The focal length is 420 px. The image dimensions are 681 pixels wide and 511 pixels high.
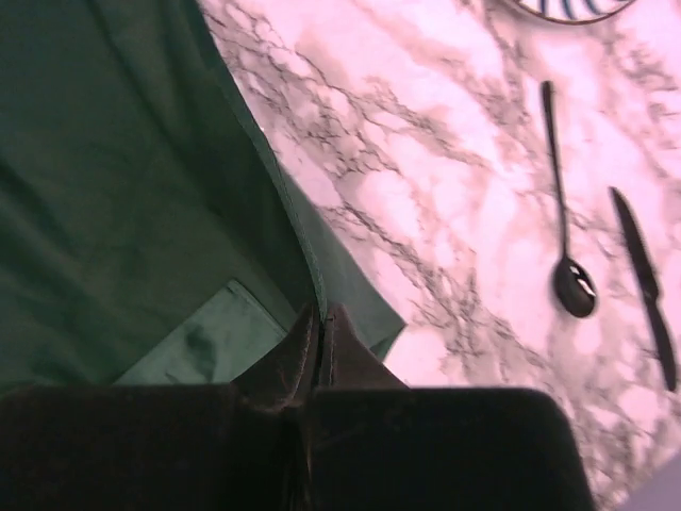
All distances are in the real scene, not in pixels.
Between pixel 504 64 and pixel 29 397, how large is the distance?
0.40 meters

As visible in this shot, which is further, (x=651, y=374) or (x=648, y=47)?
(x=651, y=374)

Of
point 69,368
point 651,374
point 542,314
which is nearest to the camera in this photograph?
point 69,368

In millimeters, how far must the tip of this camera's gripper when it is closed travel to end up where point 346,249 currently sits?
194

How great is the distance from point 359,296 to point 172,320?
146 mm

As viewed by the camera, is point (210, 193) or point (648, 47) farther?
point (648, 47)

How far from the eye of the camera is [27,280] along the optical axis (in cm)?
29.0

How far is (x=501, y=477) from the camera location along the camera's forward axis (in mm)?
30

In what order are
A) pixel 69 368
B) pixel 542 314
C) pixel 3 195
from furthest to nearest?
pixel 542 314, pixel 69 368, pixel 3 195

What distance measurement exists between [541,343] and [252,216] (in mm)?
284

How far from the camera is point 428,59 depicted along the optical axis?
0.34m

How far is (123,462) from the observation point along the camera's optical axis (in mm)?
30

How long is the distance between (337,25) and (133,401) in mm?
351

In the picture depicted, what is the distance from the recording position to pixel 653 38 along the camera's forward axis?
38.3 cm

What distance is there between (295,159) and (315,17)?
11.1 cm

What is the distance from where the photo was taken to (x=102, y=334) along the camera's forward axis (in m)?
0.30

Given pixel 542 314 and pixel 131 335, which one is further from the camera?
pixel 542 314

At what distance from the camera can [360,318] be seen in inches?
13.62

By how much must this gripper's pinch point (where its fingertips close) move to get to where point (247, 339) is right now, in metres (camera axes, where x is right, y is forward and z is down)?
(-0.070, 0.180, 0.044)

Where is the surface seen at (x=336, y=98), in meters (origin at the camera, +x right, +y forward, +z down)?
(-0.005, 0.330, -0.126)

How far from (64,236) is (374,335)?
243 millimetres

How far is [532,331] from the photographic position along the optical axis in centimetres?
38.2

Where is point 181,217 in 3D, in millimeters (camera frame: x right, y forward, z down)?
(-120, 308, -29)

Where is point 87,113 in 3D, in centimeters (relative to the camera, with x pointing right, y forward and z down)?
(-18.0, 29.1, -10.2)

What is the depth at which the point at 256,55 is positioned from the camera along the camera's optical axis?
0.32m

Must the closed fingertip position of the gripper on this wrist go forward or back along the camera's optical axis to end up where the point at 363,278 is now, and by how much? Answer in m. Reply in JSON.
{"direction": "forward", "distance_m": 0.196}

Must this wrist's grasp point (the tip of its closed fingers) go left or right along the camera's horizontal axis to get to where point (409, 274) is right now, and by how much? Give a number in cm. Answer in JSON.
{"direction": "right", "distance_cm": 6.2}
